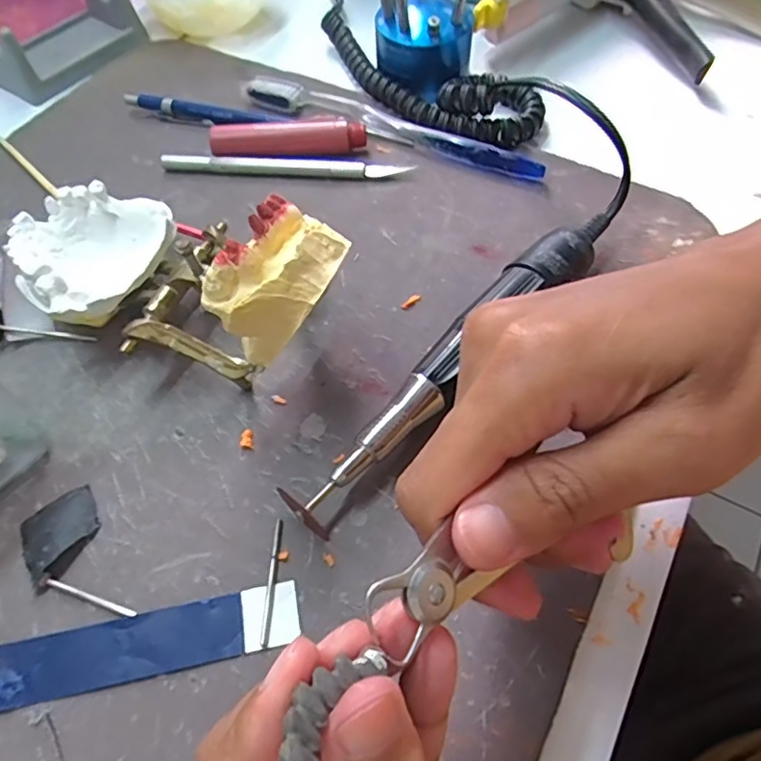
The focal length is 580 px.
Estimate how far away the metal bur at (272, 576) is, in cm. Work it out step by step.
Opposite edges: (279, 518), (262, 650)
Real size ≈ 4.8 cm
Size in the image = √((279 − 262)² + (650 − 518)²) = 133 px
Depth = focal length × real size / size in the image = 580 × 4.8 / 133 = 20.9 cm
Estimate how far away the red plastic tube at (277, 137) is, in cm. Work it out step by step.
Opposite edges: (209, 137), (366, 137)
Real size ≈ 8.9 cm
Size in the image = 366 − 209 = 157 px
Depth = focal length × real size / size in the image = 580 × 8.9 / 157 = 32.9 cm
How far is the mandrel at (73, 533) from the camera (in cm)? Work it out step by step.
Opposite edges: (76, 488), (124, 617)
Real size ≈ 5.1 cm
Size in the image = √((124 − 76)² + (617 − 488)²) = 138 px
Depth = focal length × real size / size in the image = 580 × 5.1 / 138 = 21.4 cm
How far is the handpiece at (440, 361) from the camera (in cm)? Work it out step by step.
Opposite edges: (600, 216), (299, 516)
Real size ≈ 17.9 cm
Size in the image = √((600 − 299)² + (516 − 216)²) = 425 px
Depth = focal length × real size / size in the image = 580 × 17.9 / 425 = 24.4 cm
